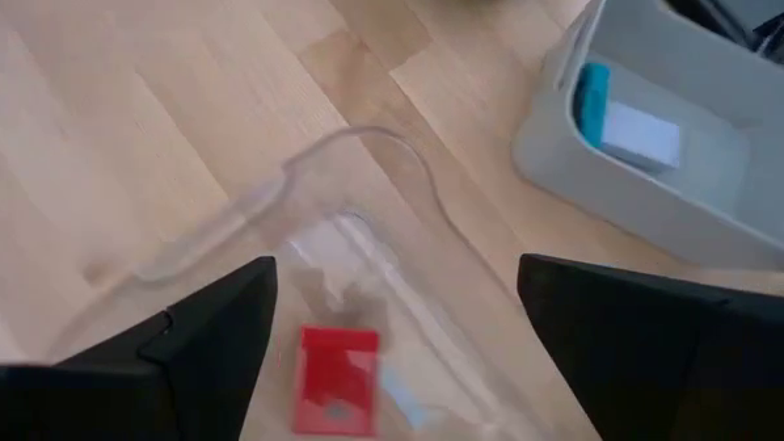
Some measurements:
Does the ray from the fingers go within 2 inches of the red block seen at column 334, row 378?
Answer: No.
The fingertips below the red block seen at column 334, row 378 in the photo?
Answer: No.
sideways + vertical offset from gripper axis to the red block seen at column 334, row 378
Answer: Left 1.0 inches / down 4.5 inches.
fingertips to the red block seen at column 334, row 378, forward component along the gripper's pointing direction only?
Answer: 3.4 inches.
